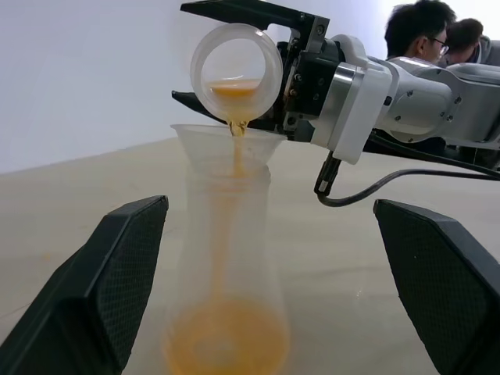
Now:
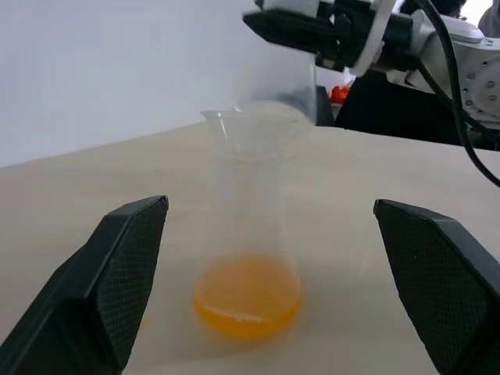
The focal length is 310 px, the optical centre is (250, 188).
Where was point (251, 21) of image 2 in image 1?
moved
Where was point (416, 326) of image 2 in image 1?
on the gripper
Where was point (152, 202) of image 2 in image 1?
on the gripper
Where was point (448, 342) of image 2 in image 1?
on the gripper
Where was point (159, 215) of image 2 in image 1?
on the gripper
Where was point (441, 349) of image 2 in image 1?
on the gripper
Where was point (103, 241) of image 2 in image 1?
on the gripper
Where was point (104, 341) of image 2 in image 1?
on the gripper
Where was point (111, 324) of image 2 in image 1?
on the gripper
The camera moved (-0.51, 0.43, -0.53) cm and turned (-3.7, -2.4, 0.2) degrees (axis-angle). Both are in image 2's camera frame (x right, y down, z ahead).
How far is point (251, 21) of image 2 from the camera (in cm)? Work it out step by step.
Same point in image 1: it moved, so can't triangulate
Depth by eye: about 23.4 cm
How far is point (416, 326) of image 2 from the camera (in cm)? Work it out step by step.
Same point in image 1: it moves with the camera, so can't triangulate
Depth by eye: about 7.7 cm
